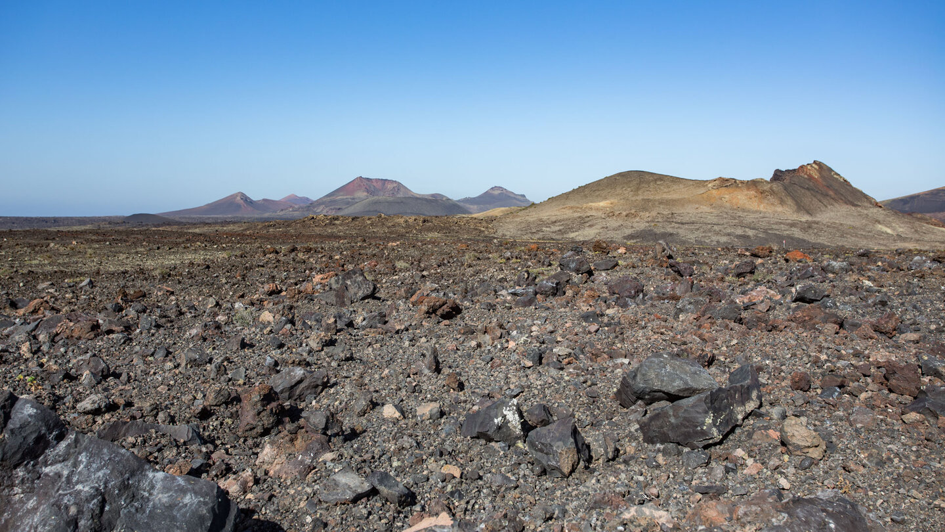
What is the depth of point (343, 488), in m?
3.74
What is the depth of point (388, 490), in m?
3.73
